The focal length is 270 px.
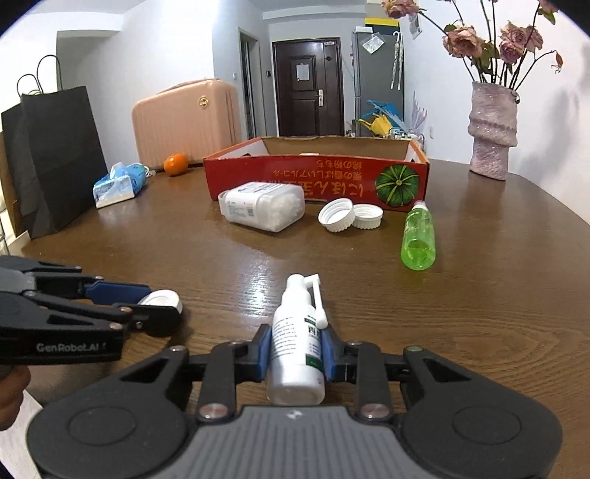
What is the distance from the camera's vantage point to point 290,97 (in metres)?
4.183

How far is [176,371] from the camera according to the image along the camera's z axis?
0.073m

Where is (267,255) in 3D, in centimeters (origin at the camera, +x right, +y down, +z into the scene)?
(-2.9, -1.0, 27.2)

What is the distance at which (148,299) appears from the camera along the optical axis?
0.191 metres

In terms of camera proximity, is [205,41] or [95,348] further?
[205,41]

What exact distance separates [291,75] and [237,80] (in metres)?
1.623

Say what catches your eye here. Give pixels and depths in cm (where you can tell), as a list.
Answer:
- pink suitcase (183, 121): 61.1 cm
- black paper bag (54, 158)
- green bottle (419, 235): 22.7 cm
- clear cotton-swab jar (265, 206)
- red cardboard box (313, 176): 35.2 cm
- tissue pack (118, 184): 48.4 cm

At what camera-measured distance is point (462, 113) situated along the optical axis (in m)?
1.065

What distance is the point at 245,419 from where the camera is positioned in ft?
0.175

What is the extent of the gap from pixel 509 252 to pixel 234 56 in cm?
363.5

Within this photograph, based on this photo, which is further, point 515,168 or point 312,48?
point 312,48

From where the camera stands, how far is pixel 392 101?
251.8 centimetres

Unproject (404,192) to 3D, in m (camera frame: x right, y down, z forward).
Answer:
(0.140, -0.095, 0.327)

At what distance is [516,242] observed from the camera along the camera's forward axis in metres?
0.269

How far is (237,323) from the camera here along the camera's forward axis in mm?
195

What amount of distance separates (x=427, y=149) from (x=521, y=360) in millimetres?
2033

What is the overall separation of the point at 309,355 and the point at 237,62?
3779 mm
